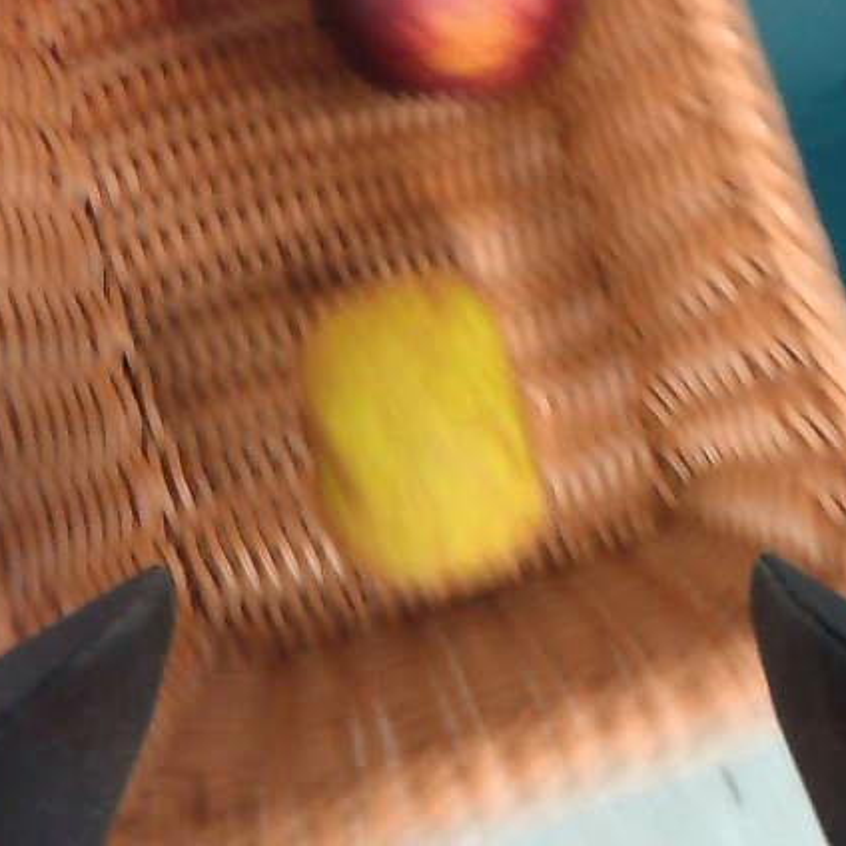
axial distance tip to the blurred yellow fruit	0.069 metres
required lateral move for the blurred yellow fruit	left
